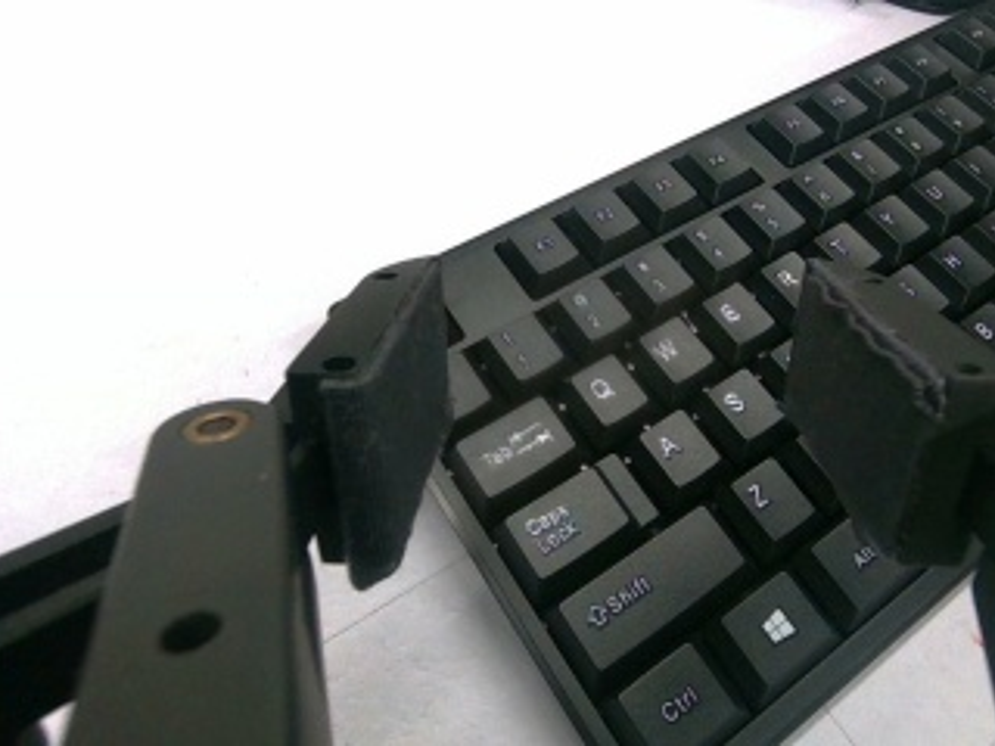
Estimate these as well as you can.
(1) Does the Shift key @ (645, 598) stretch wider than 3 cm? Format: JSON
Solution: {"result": false}
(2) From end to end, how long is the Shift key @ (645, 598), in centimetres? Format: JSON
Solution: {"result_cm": 3.8}
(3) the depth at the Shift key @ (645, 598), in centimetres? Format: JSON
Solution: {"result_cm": 12.7}
